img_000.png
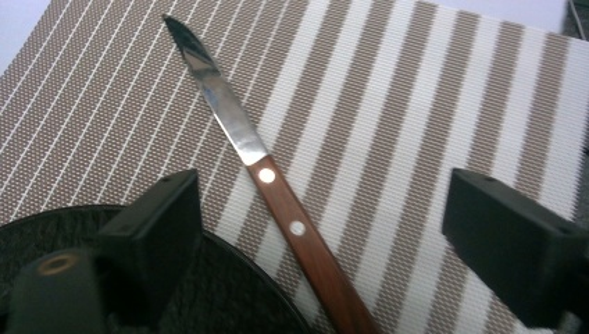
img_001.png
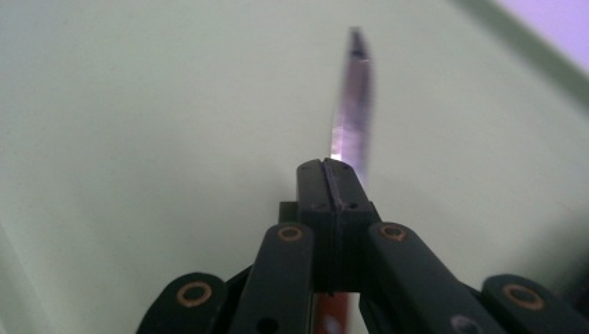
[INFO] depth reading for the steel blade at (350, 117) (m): 0.150
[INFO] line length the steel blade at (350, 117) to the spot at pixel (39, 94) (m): 0.168
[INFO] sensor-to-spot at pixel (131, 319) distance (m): 0.131
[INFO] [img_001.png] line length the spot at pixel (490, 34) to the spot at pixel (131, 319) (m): 0.221
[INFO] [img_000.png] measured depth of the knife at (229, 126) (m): 0.150
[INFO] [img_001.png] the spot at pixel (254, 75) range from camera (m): 0.159
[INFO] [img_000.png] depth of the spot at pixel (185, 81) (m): 0.163
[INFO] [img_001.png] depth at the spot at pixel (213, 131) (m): 0.153
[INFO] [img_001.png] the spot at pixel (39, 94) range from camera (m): 0.163
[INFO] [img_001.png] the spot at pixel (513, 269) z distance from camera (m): 0.129
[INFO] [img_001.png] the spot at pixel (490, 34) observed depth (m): 0.155
